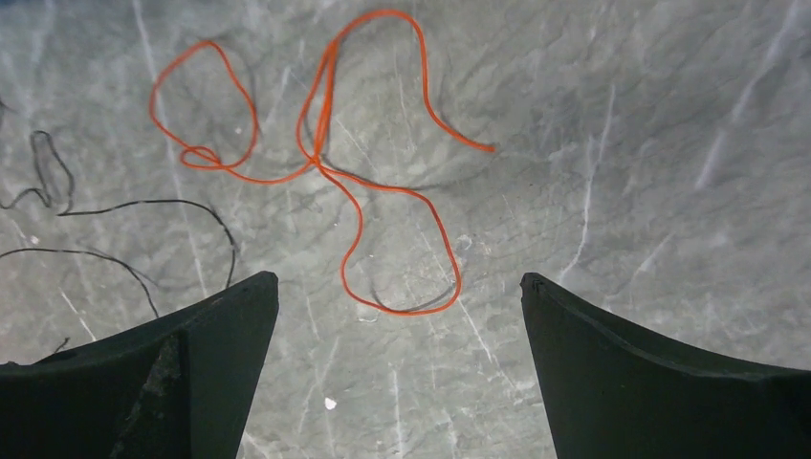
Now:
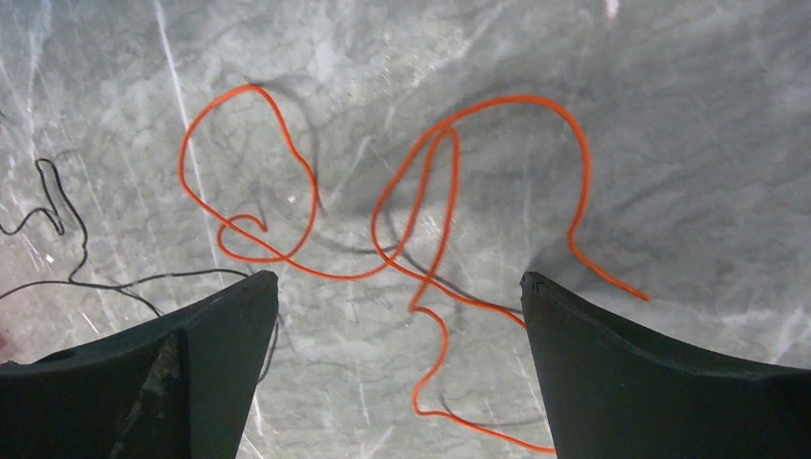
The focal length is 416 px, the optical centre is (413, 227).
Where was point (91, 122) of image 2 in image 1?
[80, 98]
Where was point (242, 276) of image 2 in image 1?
[202, 212]
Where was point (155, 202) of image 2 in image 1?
[131, 159]
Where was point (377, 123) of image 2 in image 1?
[293, 55]
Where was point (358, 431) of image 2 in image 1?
[310, 352]
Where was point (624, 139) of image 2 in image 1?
[451, 33]
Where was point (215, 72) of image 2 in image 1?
[177, 37]
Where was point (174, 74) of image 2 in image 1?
[146, 45]
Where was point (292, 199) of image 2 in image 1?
[238, 130]
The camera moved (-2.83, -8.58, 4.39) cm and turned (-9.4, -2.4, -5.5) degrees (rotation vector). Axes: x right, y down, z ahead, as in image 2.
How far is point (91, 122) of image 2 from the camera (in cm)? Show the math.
In image 1: (80, 98)
Lens distortion: small
Corrected for the turn = (80, 98) rotated by (9.4, 2.4, 5.5) degrees = (102, -9)
Parallax in y = -9 - 122 = -131 px
Pixels from centre = -9 - 227 = -236 px
Depth = (focal length * move down - pixels from centre * move ahead) / parallax = (416 * (-8.58) - (-236) * 4.39) / (-131) = (-3569.28 - (-1036.04)) / (-131) = -2533.24 / (-131) = 19.3 cm
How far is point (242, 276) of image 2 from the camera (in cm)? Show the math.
In image 1: (202, 212)
Lens distortion: small
Corrected for the turn = (202, 212) rotated by (9.4, 2.4, 5.5) degrees = (225, 124)
Parallax in y = 124 - 276 = -152 px
Pixels from centre = 124 - 227 = -103 px
Depth = (focal length * move down - pixels from centre * move ahead) / parallax = (416 * (-8.58) - (-103) * 4.39) / (-152) = (-3569.28 - (-452.17)) / (-152) = -3117.11 / (-152) = 20.5 cm
